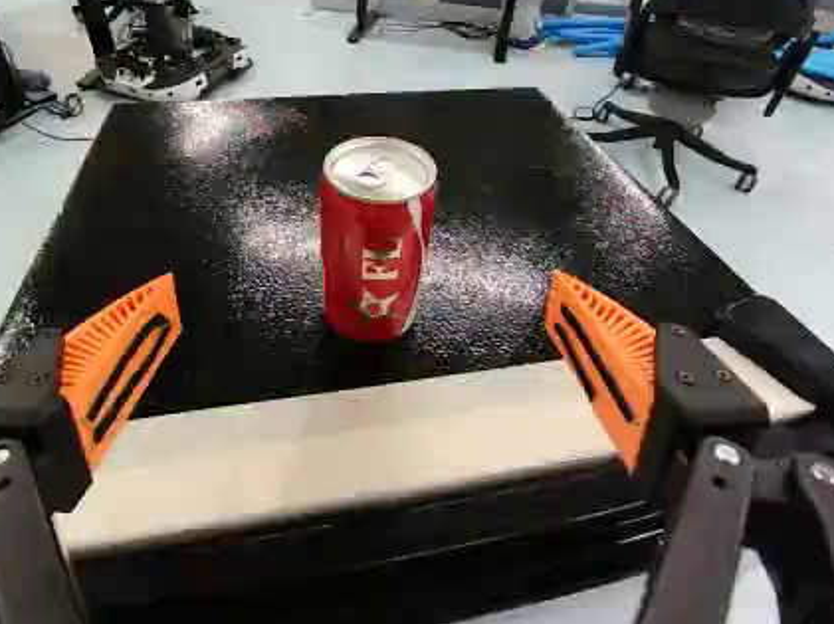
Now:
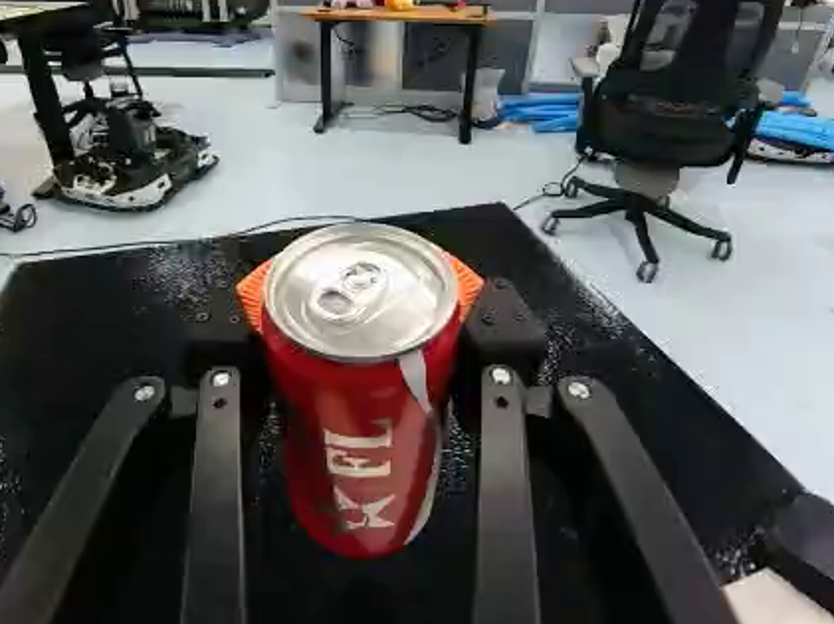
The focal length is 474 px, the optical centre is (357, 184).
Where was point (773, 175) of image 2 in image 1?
[815, 115]
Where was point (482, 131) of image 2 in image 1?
[519, 52]
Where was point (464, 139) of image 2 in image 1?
[499, 59]
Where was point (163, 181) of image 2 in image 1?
[200, 79]
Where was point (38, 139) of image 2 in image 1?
[78, 33]
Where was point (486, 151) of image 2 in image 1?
[520, 71]
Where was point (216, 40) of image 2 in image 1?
out of view
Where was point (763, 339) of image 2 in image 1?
[769, 266]
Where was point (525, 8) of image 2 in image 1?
out of view
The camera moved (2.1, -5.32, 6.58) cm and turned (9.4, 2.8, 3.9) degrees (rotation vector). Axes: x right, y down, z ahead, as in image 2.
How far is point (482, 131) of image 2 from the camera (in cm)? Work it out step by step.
Match in image 1: (519, 52)
Lens distortion: small
Without the rotation = (519, 52) rotated by (-9.4, -2.8, -3.9) degrees = (482, 125)
Shift in y = 125 - 131 = -6 px, too small to triangulate
Depth ~ 295.2 cm
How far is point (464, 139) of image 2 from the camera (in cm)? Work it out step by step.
Match in image 1: (499, 59)
Lens distortion: small
Without the rotation = (499, 59) rotated by (-9.4, -2.8, -3.9) degrees = (464, 132)
Shift in y = 132 - 139 = -7 px, too small to triangulate
Depth ~ 278.6 cm
